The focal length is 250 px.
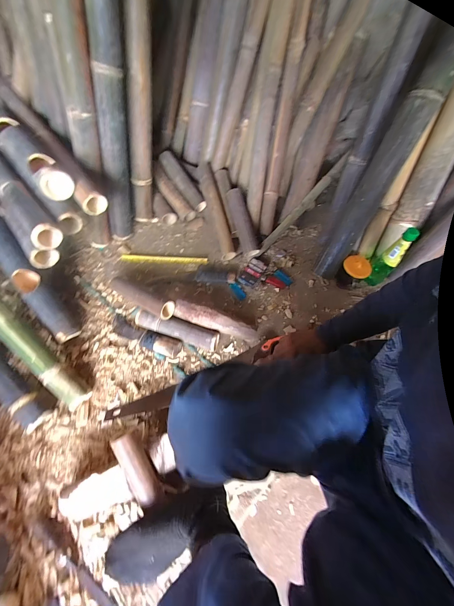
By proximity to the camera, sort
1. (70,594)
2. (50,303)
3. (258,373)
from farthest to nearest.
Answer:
(50,303) > (70,594) > (258,373)

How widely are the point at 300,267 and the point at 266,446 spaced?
26.29 inches

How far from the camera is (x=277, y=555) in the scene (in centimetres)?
51.5

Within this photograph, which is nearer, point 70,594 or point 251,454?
point 251,454

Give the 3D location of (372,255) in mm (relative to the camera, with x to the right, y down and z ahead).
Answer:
(457, -149, 793)

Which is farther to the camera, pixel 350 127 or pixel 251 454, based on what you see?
pixel 350 127

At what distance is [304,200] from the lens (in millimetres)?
826

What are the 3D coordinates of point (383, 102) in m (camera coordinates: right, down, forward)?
(0.394, -0.505, 0.637)

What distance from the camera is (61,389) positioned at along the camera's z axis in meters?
0.603

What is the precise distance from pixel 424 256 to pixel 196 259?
2.166 ft

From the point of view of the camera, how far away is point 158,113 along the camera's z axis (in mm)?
874

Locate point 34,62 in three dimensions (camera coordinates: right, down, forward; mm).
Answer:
(-501, -625, 657)

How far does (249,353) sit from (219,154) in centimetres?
72.4

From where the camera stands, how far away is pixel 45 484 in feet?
1.847

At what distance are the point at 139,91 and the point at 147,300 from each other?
1.778 feet

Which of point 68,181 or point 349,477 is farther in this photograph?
point 68,181

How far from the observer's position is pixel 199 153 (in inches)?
40.18

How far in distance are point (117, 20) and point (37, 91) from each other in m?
0.338

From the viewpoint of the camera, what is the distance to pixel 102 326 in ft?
2.439

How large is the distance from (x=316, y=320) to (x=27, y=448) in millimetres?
808

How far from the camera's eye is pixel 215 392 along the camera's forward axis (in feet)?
0.915

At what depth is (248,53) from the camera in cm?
76.7

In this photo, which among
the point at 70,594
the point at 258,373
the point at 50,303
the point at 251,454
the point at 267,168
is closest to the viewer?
the point at 251,454
